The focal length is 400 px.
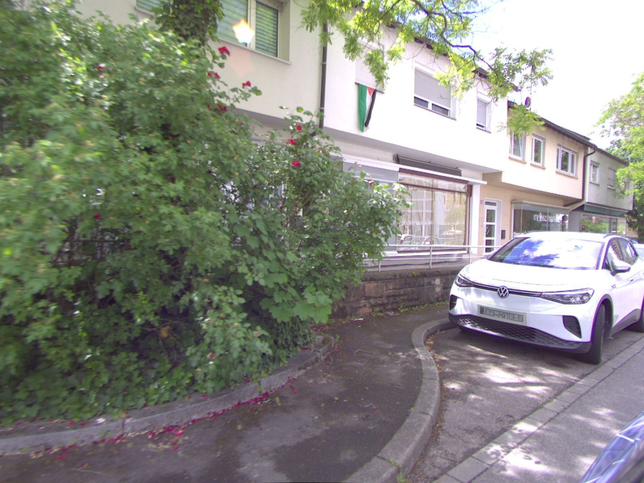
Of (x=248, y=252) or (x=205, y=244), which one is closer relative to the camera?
(x=205, y=244)

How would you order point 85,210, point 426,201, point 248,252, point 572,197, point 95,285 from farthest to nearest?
point 572,197 → point 426,201 → point 248,252 → point 95,285 → point 85,210

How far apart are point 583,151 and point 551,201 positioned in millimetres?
4260

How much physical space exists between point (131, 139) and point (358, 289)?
4.06 m

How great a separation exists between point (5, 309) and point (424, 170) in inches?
468

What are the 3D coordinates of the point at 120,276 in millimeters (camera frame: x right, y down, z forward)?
(-1378, 232, 2692)

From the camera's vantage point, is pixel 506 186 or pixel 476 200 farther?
pixel 506 186

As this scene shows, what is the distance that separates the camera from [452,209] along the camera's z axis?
570 inches

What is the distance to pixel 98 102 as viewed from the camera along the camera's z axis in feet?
7.70

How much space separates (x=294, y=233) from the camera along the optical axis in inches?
134

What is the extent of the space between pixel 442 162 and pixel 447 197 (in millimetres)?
1260

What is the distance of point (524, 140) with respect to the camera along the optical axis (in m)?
17.5

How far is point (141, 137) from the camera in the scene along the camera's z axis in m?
2.23

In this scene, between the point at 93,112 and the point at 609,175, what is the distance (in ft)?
101

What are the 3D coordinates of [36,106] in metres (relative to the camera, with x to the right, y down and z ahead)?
(-1.61, -0.73, 2.19)

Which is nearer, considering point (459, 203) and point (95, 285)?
point (95, 285)

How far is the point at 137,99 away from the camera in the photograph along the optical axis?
220 centimetres

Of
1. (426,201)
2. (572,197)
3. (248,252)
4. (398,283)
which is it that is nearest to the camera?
(248,252)

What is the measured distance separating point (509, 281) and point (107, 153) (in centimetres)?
492

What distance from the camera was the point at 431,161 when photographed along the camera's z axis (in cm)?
1373

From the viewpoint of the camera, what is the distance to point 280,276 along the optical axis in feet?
11.0

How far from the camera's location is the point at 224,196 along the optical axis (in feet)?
10.4

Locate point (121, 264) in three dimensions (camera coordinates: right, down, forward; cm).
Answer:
(-128, 14, 251)
